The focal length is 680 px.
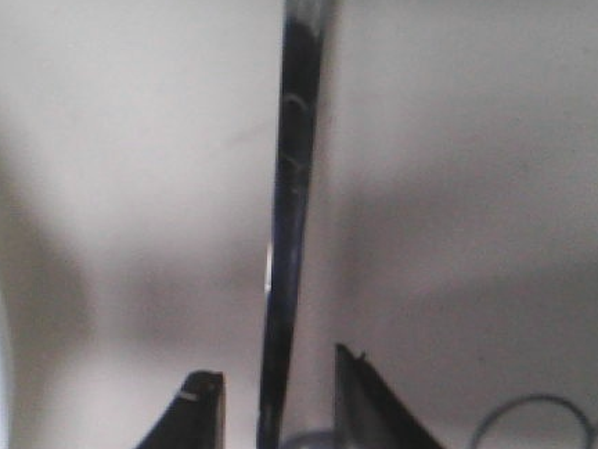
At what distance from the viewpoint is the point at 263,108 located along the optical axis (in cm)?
13.5

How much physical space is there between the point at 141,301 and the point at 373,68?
0.067 m

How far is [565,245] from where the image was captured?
13.9 centimetres

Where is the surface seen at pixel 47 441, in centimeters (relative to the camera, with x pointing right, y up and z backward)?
(-5.6, -4.8, -15.0)

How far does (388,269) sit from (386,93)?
0.035 meters

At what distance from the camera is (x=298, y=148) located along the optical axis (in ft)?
0.440

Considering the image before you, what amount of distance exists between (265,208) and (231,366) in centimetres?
3.5

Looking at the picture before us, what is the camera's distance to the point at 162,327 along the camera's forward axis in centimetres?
14.4

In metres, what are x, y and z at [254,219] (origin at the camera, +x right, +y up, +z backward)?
(-0.009, 0.001, -0.139)

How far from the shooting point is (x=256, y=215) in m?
0.139

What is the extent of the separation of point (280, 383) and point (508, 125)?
70mm

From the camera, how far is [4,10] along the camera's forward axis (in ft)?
0.429

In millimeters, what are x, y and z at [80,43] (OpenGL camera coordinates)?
(-43, 35, -132)

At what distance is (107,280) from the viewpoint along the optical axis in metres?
0.142

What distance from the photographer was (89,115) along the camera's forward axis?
0.443 feet

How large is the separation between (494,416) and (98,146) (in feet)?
0.329

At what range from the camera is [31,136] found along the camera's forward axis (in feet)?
0.446

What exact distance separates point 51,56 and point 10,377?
65 mm
